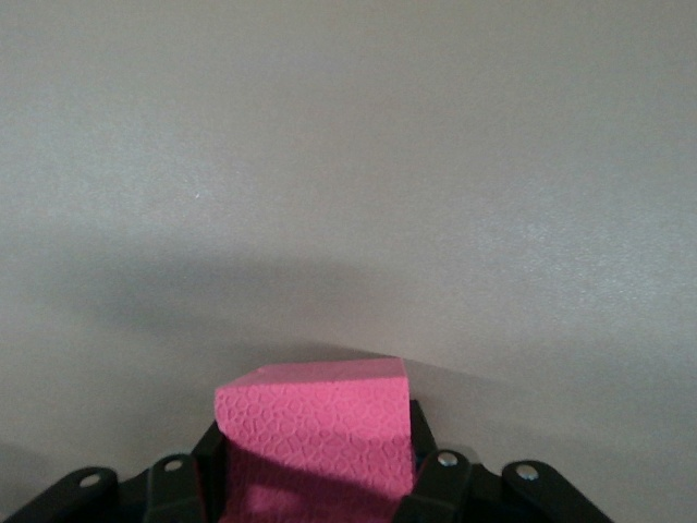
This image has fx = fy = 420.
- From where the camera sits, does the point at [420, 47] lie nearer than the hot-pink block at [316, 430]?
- nope
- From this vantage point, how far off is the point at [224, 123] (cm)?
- around 19.6 cm
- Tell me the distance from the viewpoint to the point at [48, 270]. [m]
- around 0.204 m
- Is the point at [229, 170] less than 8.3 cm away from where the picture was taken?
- nope
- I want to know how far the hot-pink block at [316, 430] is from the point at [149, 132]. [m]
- around 0.161 m
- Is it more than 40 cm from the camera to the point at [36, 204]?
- nope
